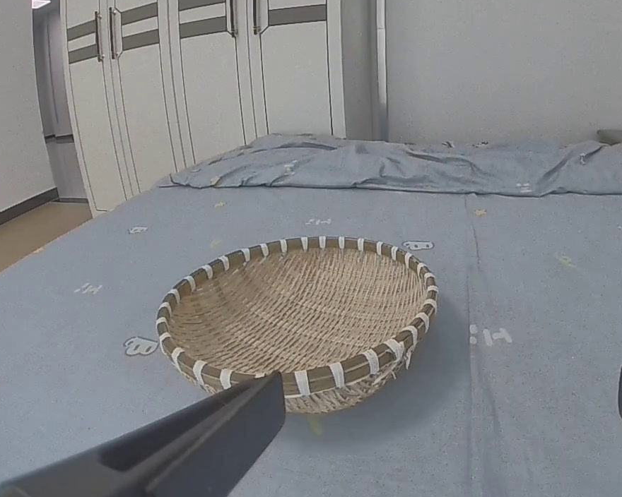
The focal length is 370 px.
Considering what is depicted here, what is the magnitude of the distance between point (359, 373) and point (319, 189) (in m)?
0.71

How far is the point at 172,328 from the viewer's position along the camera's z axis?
1.204 feet

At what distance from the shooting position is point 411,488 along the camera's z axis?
0.25 metres

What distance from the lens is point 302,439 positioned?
311 millimetres

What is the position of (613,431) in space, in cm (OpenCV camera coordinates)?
(23.3, 16.9, 22.3)

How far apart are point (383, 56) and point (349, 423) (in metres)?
1.76

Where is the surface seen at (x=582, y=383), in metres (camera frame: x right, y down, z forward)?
(0.243, 0.142, 0.277)

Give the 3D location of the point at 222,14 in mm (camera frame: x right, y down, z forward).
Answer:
(-419, -909, 1363)

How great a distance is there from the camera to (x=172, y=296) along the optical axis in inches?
15.58

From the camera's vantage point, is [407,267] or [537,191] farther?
[537,191]

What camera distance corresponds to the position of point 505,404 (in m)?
0.29

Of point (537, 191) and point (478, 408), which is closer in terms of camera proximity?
point (478, 408)

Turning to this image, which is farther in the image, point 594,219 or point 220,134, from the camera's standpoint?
point 220,134

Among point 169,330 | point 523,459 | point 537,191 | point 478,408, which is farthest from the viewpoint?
point 537,191

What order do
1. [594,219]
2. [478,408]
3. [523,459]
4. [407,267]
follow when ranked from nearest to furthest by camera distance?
[523,459] < [478,408] < [407,267] < [594,219]

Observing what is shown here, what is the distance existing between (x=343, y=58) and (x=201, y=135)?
72.0 centimetres

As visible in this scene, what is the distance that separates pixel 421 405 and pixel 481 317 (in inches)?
5.75

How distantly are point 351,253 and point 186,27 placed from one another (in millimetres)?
1450

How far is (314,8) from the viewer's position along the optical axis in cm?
123.3

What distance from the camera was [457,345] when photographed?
37.0 centimetres

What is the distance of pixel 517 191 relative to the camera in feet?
2.42

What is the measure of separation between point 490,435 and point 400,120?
5.753 feet

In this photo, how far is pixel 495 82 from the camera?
59.75 inches
